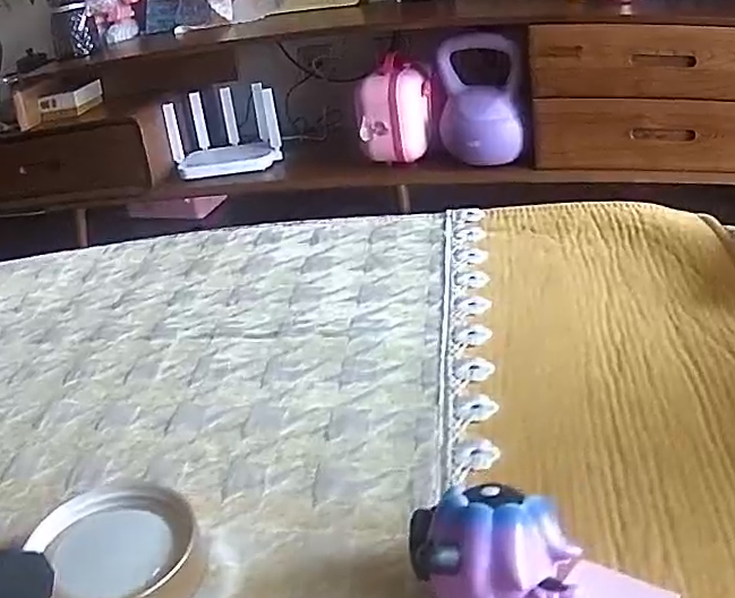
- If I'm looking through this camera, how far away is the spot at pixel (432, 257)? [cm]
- 55.8 cm.
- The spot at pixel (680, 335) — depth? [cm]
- 43.4 cm.
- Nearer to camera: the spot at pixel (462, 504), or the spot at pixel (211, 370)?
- The spot at pixel (462, 504).
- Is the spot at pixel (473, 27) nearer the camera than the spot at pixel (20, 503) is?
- No.
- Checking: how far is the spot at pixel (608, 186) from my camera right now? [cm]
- 162.3 cm.
